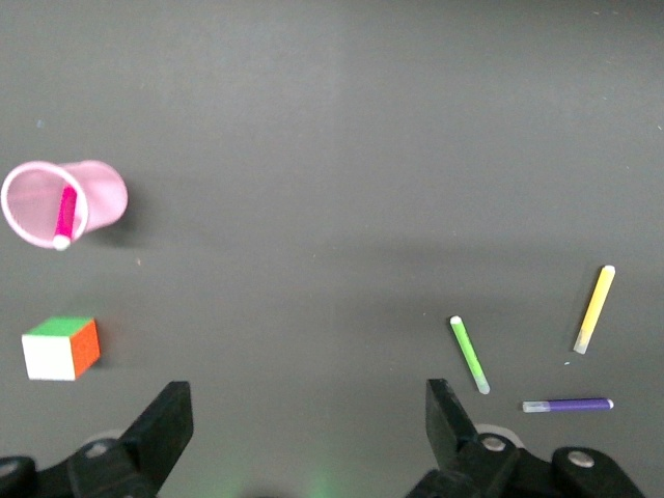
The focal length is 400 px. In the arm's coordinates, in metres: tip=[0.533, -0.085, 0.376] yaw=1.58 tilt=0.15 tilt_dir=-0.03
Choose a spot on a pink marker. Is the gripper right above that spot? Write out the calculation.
Pink marker: pixel (67, 201)
Where the gripper would land: (328, 232)
Gap right in the picture ≈ -0.298 m
Gap up in the picture ≈ 0.053 m
Picture right, in the arm's axes = (cos(yaw), sin(yaw)) = (cos(1.58), sin(1.58)) = (-0.009, 1.000)
Picture up, in the arm's axes = (-sin(yaw), cos(yaw)) = (-1.000, -0.009)
Move = gap right × picture right + gap up × picture up = -0.298 × (-0.009, 1.000) + 0.053 × (-1.000, -0.009) = (-0.050, -0.298) m
Goal = tip + move = (0.533, -0.085) + (-0.050, -0.298) = (0.483, -0.383) m
Distance to move = √((-0.050)² + (-0.298)²) = 0.302 m
Lined up (within 0.02 m)? 0.302 ≥ 0.02, so no
